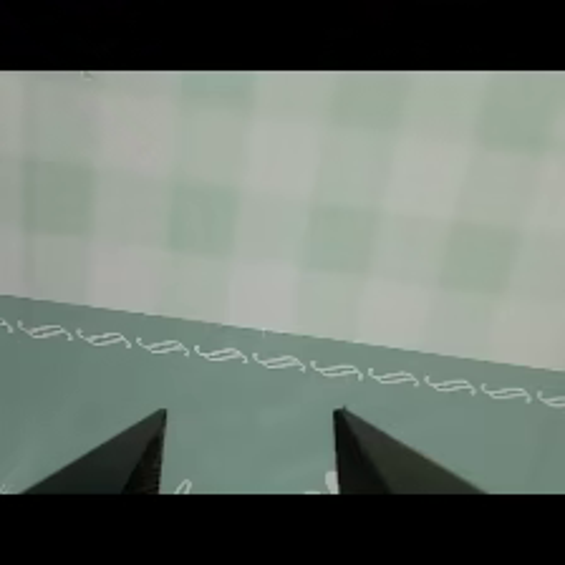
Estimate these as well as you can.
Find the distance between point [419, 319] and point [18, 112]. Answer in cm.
About 26.2cm.
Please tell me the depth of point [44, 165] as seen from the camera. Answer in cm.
About 32.9cm.
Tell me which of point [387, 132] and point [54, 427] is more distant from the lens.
Point [54, 427].
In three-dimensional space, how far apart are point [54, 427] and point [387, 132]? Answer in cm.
About 27.4cm.
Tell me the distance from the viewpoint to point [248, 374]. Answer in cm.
About 36.6cm.
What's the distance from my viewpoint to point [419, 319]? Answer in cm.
About 35.8cm.
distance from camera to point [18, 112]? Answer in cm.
About 31.9cm.
